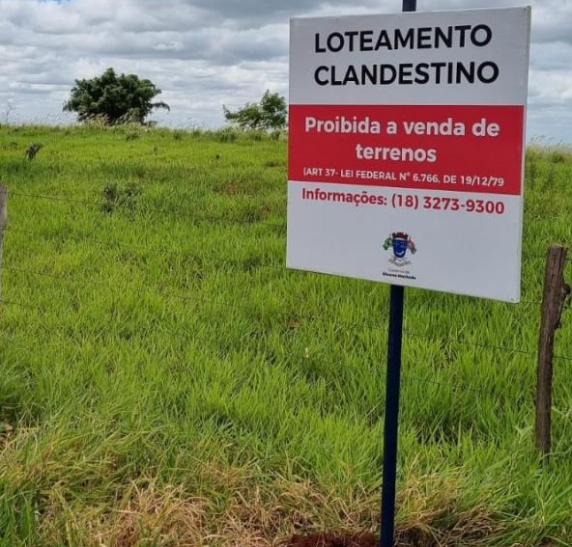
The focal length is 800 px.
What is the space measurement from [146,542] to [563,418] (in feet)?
8.46

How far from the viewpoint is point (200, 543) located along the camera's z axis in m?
3.20

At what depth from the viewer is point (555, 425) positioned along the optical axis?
15.0 ft

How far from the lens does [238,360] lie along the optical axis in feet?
17.6

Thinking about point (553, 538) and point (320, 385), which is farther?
point (320, 385)

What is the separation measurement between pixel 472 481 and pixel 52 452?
6.42 ft

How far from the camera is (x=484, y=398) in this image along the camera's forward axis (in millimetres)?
4858

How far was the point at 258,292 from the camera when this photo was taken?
687 centimetres

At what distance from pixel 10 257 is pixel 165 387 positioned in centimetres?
429

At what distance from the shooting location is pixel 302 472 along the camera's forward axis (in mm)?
3901

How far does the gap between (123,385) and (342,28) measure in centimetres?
272

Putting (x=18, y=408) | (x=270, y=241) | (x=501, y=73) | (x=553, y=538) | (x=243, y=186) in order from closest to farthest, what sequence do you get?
(x=501, y=73), (x=553, y=538), (x=18, y=408), (x=270, y=241), (x=243, y=186)

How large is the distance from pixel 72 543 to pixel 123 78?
4836cm

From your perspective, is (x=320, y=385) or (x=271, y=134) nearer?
(x=320, y=385)

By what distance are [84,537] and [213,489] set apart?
70 cm

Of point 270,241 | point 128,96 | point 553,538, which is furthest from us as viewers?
point 128,96

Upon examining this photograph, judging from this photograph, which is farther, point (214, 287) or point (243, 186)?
point (243, 186)

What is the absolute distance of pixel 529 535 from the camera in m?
3.46

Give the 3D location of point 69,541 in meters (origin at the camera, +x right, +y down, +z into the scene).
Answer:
(-0.85, 1.06, 3.13)

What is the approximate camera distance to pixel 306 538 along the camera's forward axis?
343 centimetres

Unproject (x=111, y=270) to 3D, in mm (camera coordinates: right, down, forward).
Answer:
(-1707, -28, 7745)

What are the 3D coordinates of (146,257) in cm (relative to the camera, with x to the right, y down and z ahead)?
(-146, -17, 827)

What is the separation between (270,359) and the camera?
5564 mm
